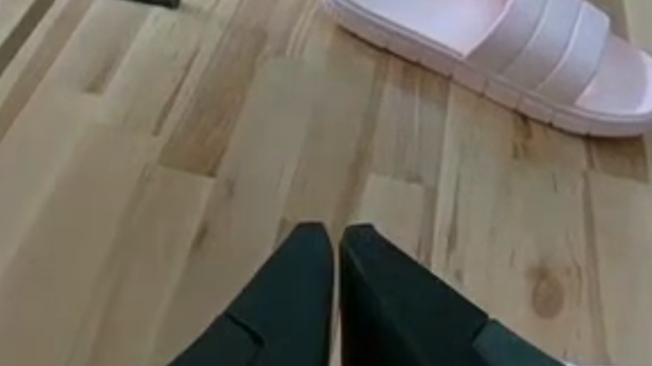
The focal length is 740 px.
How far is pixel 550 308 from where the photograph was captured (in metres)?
0.41

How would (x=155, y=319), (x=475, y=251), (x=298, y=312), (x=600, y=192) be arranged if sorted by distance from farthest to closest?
1. (x=600, y=192)
2. (x=475, y=251)
3. (x=155, y=319)
4. (x=298, y=312)

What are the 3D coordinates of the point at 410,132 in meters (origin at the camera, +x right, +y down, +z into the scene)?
(0.054, -0.033, 0.482)

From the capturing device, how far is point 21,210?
0.41 m

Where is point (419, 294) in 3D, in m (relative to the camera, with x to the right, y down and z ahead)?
(0.010, 0.012, 0.082)

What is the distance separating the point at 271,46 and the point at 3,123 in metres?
0.19

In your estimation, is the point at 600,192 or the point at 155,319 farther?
the point at 600,192

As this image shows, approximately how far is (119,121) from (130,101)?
0.064 ft

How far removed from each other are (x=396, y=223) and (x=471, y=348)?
367 mm

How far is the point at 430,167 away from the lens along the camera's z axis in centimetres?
46.6

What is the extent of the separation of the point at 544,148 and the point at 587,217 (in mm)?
55

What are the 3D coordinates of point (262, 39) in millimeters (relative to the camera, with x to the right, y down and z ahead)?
(-46, -103, 522)

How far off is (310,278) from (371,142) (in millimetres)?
390

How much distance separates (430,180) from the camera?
0.46m

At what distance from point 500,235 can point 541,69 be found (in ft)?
0.38

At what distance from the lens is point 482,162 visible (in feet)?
1.56

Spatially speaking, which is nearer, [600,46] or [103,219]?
[103,219]

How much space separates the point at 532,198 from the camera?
460 millimetres

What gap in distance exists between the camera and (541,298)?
1.365ft

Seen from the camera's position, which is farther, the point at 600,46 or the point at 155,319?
the point at 600,46

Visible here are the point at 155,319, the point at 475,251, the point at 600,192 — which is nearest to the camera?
the point at 155,319

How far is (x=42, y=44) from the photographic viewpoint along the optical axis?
1.611 ft

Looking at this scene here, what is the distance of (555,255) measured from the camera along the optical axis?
0.43 meters
